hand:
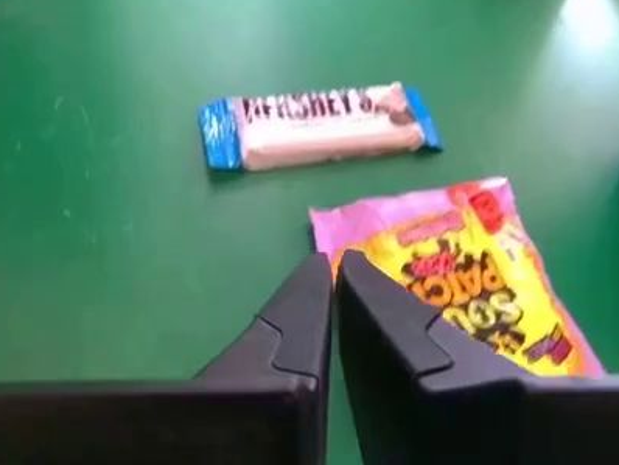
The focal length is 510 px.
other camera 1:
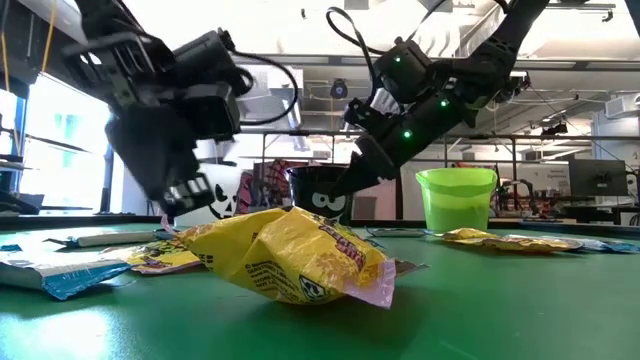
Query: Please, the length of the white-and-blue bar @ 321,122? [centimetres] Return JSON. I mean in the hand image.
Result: {"value_cm": 9.4}
